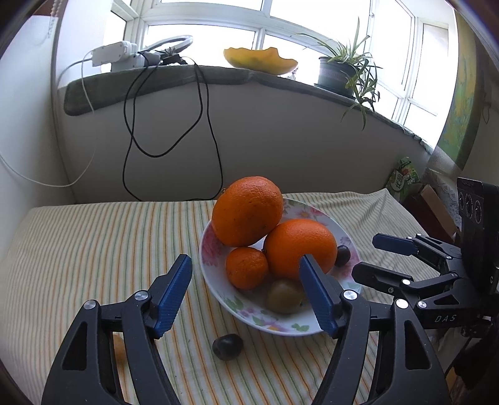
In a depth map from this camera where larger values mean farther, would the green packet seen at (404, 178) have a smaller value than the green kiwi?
No.
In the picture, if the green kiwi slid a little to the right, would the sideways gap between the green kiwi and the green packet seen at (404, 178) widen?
No.
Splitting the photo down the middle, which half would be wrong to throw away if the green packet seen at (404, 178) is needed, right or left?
Right.
